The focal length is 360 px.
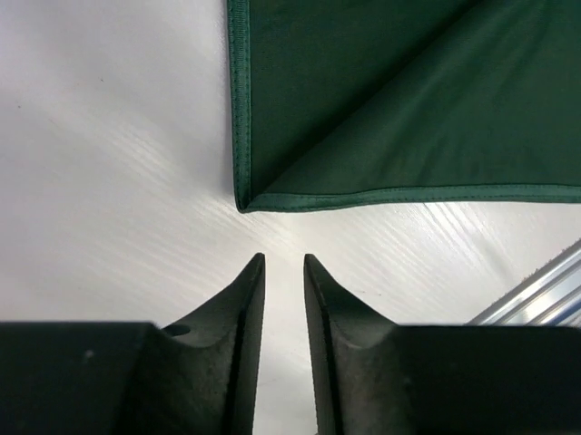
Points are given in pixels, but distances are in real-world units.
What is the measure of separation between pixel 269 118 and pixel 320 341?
0.10 meters

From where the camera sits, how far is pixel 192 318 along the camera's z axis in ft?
0.27

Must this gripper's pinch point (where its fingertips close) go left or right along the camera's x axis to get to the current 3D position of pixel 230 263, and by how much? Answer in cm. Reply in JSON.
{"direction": "left", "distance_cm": 2.9}

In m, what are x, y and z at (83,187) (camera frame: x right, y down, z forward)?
(-0.089, -0.014, 0.151)

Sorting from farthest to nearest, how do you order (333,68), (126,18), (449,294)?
(449,294) → (333,68) → (126,18)

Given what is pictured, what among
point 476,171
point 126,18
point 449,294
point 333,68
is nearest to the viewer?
point 126,18

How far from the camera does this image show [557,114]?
0.588 feet

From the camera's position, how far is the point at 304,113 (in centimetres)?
15.4

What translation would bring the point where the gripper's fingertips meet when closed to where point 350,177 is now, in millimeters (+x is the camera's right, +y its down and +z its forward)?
(32, -39, 24)

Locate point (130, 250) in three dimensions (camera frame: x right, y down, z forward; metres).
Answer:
(-0.078, 0.015, 0.172)

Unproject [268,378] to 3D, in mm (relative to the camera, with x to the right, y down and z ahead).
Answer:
(-16, 110, 246)

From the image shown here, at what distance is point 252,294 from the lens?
102 millimetres

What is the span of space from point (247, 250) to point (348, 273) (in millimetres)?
64

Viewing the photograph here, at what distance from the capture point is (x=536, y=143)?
0.18 meters

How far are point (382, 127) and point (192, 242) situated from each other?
0.11 meters

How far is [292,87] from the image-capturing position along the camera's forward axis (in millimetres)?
147

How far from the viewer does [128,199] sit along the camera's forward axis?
6.24 inches

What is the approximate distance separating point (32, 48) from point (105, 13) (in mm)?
28

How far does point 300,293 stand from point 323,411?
0.12 m

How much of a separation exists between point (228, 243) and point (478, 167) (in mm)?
135

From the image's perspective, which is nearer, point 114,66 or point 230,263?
point 114,66

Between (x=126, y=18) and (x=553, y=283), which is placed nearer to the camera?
(x=126, y=18)

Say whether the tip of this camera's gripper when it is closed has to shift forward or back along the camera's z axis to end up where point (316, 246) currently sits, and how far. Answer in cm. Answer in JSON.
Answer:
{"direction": "forward", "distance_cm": 4.6}

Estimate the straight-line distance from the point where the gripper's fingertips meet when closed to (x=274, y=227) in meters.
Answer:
0.04

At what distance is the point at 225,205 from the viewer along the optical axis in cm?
17.1

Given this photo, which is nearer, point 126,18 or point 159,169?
point 126,18

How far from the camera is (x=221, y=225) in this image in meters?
0.18
